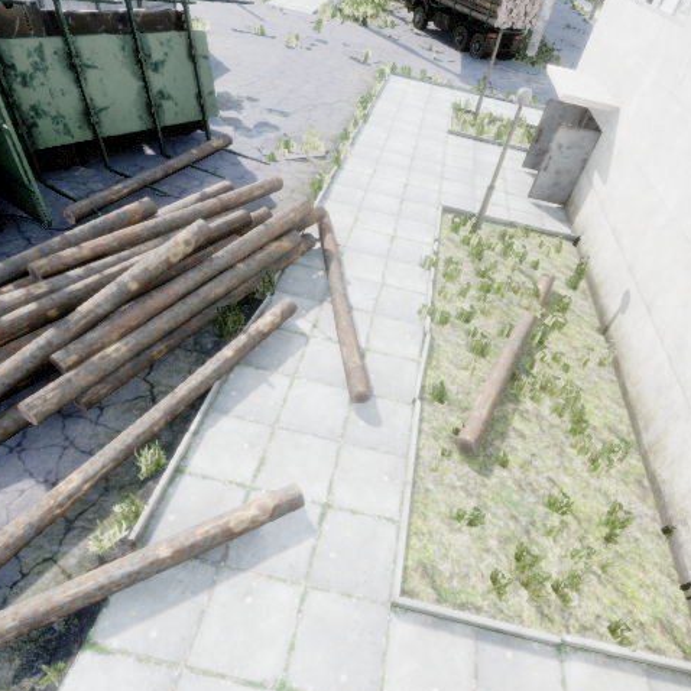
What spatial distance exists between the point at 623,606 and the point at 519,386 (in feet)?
11.2

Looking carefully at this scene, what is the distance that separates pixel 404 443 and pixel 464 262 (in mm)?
5434

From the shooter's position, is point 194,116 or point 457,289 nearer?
point 457,289

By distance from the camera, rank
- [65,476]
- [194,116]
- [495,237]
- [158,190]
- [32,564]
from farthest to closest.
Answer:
[194,116]
[495,237]
[158,190]
[65,476]
[32,564]

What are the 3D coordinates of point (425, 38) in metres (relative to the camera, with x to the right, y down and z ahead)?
(5.06, -19.02, 28.07)

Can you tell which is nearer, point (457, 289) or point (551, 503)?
point (551, 503)

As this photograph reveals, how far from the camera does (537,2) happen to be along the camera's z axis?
24270 millimetres

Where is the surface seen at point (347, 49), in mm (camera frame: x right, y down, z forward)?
(195, -14877, 23096)

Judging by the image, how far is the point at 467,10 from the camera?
997 inches

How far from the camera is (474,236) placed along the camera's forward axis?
1095 centimetres

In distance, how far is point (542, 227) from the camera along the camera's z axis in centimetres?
1216

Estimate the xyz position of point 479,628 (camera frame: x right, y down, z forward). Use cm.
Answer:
(156, 324, 526)

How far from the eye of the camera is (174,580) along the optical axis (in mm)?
5307

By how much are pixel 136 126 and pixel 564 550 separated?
12.7 metres

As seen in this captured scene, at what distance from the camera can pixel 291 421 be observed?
697cm

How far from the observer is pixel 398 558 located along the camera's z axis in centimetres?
558

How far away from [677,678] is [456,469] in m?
3.36

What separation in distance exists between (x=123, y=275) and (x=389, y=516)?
5185 millimetres

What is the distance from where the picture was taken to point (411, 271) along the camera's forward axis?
1013cm

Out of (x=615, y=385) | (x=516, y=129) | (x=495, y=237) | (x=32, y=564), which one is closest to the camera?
(x=32, y=564)

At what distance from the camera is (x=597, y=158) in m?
11.8

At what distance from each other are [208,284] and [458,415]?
4681 mm
